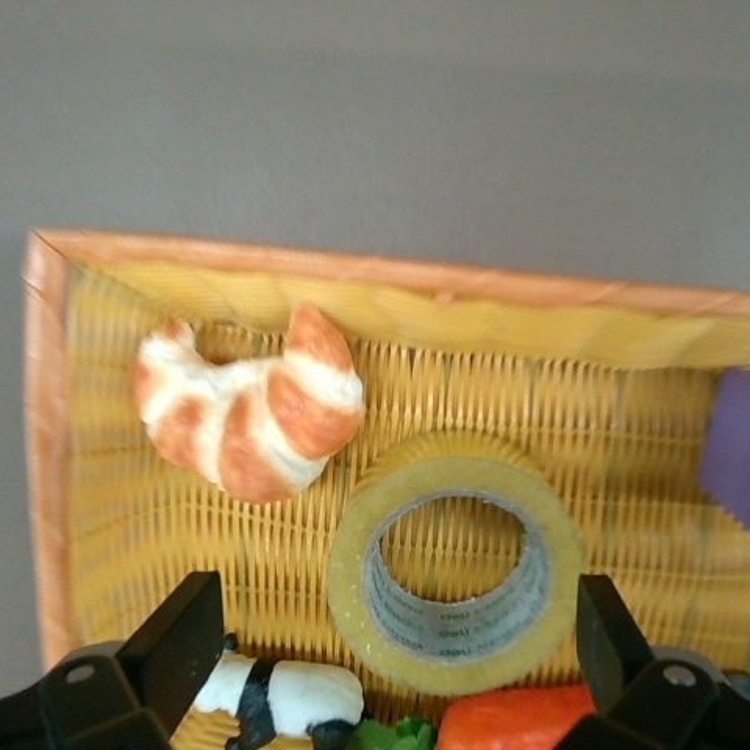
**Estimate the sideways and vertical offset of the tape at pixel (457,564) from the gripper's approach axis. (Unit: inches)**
It's 0.8 inches right and 1.8 inches down in the gripper's frame.

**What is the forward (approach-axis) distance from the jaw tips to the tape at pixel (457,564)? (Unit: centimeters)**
14.6 centimeters or so.

